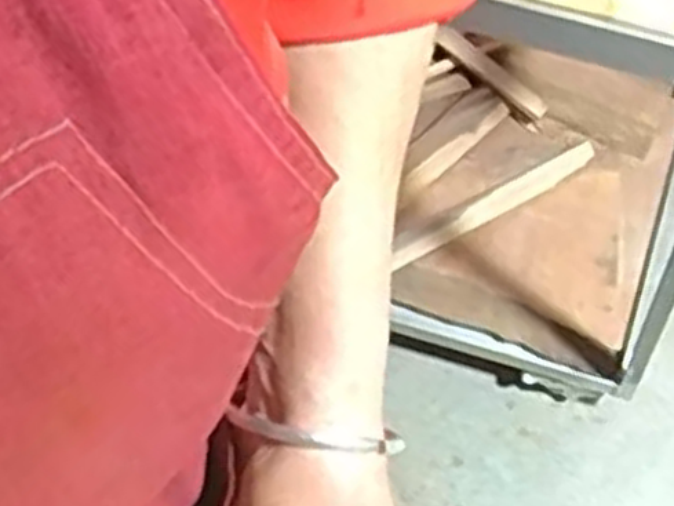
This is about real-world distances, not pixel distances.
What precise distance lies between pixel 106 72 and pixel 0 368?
6.3cm

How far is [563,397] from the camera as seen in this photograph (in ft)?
4.31

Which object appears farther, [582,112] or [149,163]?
[582,112]

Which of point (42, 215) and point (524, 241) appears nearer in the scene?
point (42, 215)

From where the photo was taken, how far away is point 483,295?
49.02 inches

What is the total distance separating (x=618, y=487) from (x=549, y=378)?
7.04 inches

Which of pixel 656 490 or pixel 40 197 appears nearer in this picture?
pixel 40 197

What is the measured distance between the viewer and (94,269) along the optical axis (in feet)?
0.70

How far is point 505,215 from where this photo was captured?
1.26 m

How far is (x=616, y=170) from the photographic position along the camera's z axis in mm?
1319

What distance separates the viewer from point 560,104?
1348 millimetres

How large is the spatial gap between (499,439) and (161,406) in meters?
1.12

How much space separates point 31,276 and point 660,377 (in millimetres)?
1229

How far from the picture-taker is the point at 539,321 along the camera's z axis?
1.22 metres

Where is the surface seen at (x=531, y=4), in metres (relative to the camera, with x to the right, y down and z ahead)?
(0.124, -0.156, 0.651)

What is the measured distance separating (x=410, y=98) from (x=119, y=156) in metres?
0.21

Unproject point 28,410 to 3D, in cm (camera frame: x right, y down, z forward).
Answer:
(-6.3, 3.3, 22.2)

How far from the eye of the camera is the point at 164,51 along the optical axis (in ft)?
0.66

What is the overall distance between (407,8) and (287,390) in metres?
0.15

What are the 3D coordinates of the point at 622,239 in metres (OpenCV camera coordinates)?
(0.356, -0.018, 1.249)

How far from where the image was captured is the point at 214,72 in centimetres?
21.0
